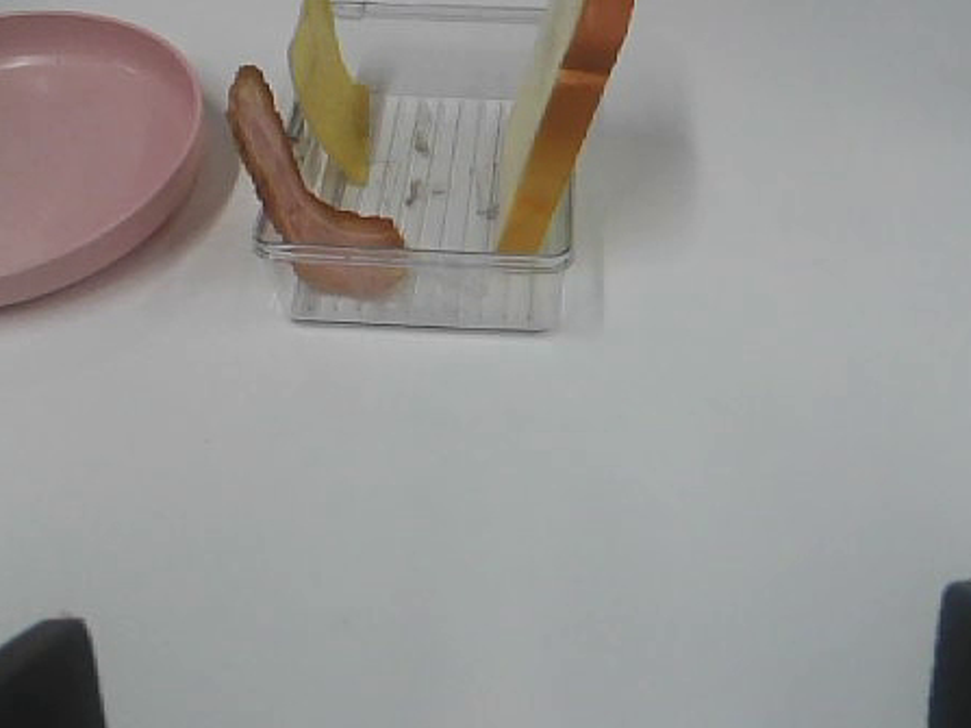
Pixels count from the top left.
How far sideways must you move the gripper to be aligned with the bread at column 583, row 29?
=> 3.9 cm to the right
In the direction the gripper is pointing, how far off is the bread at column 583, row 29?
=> Approx. 33.7 cm
